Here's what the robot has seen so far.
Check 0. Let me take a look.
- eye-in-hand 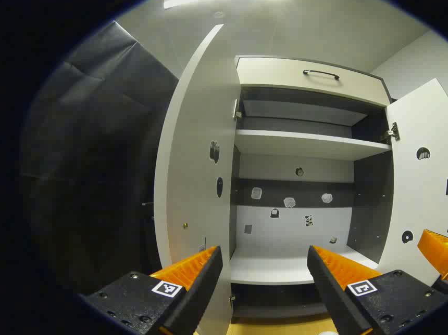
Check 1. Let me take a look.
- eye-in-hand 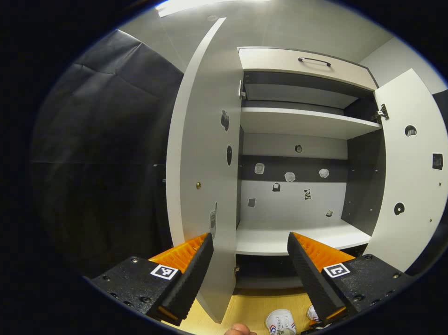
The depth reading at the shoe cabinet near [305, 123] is 37.0 cm.
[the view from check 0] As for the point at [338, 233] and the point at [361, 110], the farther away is the point at [338, 233].
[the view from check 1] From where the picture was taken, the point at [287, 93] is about 46.6 cm away.
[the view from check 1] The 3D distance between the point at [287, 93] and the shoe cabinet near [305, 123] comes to 20.2 cm.
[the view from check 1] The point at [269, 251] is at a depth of 33.7 cm.
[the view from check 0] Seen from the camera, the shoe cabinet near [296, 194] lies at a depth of 53.7 cm.
